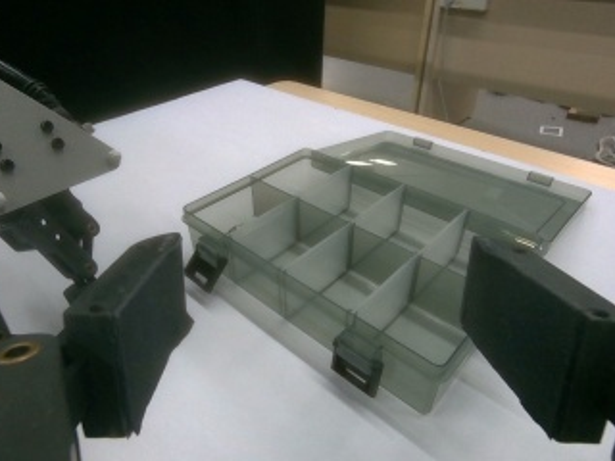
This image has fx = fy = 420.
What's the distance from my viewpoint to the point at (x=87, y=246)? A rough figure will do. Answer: I'd estimate 225 mm.
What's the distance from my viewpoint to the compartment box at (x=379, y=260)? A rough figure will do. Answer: I'd estimate 268 mm.
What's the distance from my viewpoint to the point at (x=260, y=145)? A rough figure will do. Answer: I'd estimate 460 mm.
